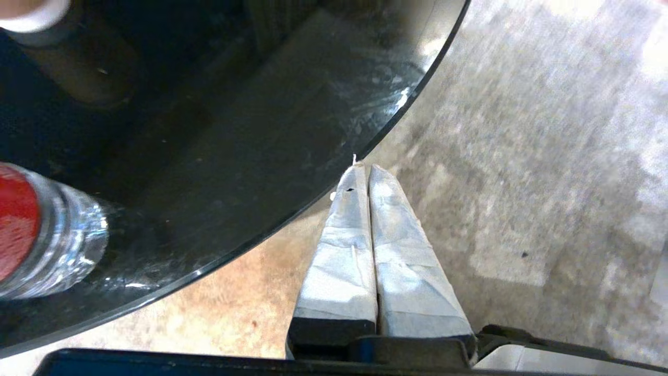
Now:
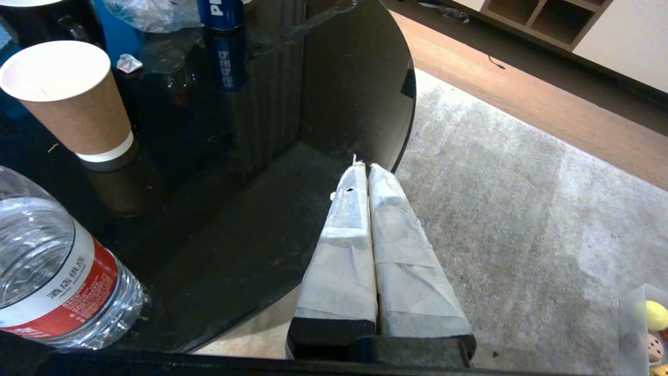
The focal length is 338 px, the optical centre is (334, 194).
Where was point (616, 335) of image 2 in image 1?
[662, 239]
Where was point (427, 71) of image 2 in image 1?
out of view
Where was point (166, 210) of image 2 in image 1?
[129, 104]
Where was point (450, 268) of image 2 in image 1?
[488, 164]
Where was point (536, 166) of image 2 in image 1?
[615, 37]
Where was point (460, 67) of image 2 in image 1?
out of view
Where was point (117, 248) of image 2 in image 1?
[68, 157]
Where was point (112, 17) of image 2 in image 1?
out of view
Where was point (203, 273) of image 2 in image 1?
[185, 193]
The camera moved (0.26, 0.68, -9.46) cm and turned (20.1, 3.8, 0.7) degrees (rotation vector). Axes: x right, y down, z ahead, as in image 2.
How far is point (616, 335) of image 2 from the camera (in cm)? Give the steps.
Same point in image 1: (662, 239)
Lens distortion: small
Without the rotation = (662, 239) rotated by (-20.1, -3.8, -0.7) degrees = (655, 360)
Shift in x = 655 - 616 = 39 px
Pixels from centre = 655 - 334 = 321 px
Depth = (focal length × move right - pixels from centre × move ahead) / shift = (338 × 0.26 - 321 × (-9.46)) / 39 = (87.88 - (-3036.66)) / 39 = 3124.54 / 39 = 80.1 cm
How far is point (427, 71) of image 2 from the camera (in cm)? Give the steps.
Same point in image 1: out of view, so can't triangulate
Depth ≈ 129.4 cm
